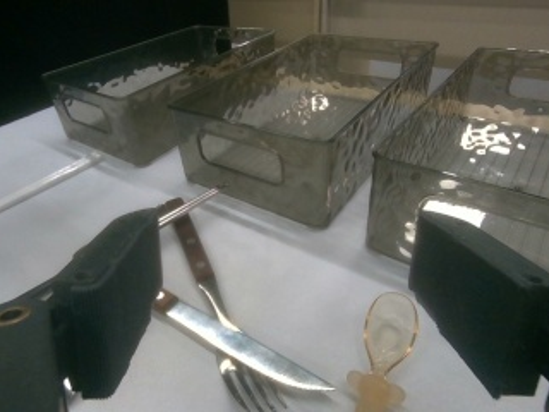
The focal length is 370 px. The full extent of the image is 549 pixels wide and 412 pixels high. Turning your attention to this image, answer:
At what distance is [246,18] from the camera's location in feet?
3.263

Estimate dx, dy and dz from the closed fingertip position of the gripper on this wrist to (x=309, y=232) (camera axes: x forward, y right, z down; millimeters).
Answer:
(177, 25, 14)

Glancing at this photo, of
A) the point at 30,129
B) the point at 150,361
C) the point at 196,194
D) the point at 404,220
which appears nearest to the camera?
the point at 150,361

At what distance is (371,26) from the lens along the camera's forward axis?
88.6 cm

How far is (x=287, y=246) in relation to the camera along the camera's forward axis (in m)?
0.279

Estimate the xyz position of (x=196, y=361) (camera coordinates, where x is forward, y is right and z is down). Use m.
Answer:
(0.207, -0.044, 0.087)

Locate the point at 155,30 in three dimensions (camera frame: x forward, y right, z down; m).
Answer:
(0.747, -0.244, -0.360)

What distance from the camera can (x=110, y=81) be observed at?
47.6 cm

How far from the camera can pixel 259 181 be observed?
29.6 centimetres

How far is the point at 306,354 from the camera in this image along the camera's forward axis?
21.0cm

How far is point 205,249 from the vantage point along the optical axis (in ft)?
0.917

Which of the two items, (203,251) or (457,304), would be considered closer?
(457,304)

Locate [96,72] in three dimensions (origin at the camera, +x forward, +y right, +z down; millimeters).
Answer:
(456, -224, -168)

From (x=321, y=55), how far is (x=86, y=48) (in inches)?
17.18

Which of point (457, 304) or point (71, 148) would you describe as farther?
point (71, 148)

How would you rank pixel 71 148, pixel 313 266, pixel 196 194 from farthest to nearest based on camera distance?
1. pixel 71 148
2. pixel 196 194
3. pixel 313 266

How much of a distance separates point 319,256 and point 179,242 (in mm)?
108

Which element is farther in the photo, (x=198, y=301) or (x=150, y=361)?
(x=198, y=301)

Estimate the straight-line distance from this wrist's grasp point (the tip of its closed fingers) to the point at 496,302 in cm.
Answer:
6.0

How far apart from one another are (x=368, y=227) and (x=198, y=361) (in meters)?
0.141

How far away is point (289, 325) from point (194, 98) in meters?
0.220

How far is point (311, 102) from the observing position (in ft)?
1.609

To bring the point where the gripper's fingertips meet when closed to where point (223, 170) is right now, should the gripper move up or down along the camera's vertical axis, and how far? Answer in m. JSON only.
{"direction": "up", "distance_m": 0.036}

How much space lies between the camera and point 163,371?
7.97 inches

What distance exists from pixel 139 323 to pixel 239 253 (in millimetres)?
195

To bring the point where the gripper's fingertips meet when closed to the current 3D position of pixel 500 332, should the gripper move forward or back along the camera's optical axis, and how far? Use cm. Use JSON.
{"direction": "back", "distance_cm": 4.8}

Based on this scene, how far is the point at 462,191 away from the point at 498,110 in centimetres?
26.4
